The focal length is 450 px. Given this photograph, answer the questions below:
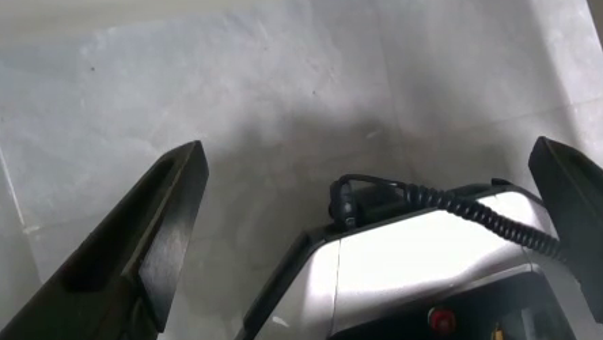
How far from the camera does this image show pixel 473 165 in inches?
27.68

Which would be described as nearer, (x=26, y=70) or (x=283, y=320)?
(x=283, y=320)

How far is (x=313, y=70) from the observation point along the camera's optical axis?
64.8 centimetres

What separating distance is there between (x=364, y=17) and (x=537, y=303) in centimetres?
45.0

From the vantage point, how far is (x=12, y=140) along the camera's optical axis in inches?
23.95

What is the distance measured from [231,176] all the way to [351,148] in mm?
183

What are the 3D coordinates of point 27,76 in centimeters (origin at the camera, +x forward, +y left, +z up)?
(60.0, 35.3, 12.1)

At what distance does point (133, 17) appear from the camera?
50.2cm

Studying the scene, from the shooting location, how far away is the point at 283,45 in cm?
63.8

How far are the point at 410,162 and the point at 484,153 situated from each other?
12.9cm

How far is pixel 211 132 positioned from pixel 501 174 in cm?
47.1

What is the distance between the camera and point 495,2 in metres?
0.667

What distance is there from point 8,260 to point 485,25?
2.461ft

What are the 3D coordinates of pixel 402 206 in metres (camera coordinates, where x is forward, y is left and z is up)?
(0.469, -0.110, -0.039)

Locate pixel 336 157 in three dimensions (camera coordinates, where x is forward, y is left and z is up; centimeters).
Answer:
(67.1, -5.4, 2.0)

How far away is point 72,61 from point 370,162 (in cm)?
43.3

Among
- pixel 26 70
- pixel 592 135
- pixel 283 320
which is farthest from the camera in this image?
pixel 592 135

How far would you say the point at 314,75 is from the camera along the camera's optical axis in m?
0.650

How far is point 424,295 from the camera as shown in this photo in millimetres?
466

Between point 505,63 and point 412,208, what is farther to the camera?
point 505,63

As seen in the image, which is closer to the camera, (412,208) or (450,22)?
(412,208)

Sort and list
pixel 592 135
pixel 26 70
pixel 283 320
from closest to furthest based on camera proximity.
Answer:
1. pixel 283 320
2. pixel 26 70
3. pixel 592 135

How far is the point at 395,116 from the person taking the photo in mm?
674
